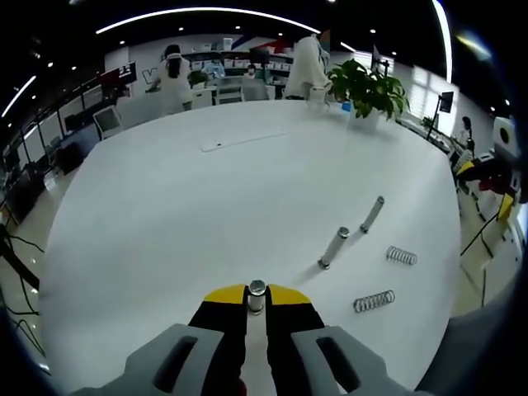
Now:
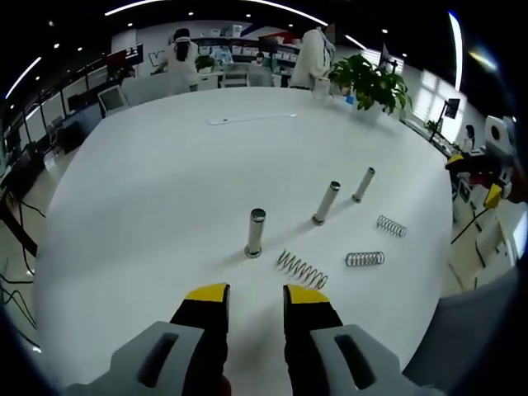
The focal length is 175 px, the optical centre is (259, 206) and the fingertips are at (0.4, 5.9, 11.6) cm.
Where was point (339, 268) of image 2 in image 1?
[348, 315]
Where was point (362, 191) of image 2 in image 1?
[370, 222]
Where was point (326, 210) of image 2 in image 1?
[333, 255]
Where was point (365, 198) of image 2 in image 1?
[373, 226]
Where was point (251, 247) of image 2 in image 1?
[253, 307]
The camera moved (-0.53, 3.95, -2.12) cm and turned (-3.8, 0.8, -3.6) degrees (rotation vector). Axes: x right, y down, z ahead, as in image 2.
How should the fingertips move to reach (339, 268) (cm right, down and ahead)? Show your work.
Same point in image 1: (348, 315)
Lens distortion: too large to triangulate
Estimated depth ≈ 16.6 cm
Right of the camera ≈ 8.6 cm
Down from the camera ≈ 6.7 cm
Offset = (right, down, depth) - fingertips = (8.6, 6.7, 16.6) - (0.4, 5.9, 11.6) = (8.2, 0.8, 5.0) cm
Between the fingers? no
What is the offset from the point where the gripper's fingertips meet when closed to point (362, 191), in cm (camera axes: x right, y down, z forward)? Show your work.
Same point in image 1: (370, 222)
Lens distortion: too large to triangulate
Estimated depth ≈ 22.9 cm
Right of the camera ≈ 15.5 cm
Down from the camera ≈ -2.2 cm
Offset = (right, down, depth) - fingertips = (15.5, -2.2, 22.9) - (0.4, 5.9, 11.6) = (15.1, -8.1, 11.3) cm
Between the fingers? no
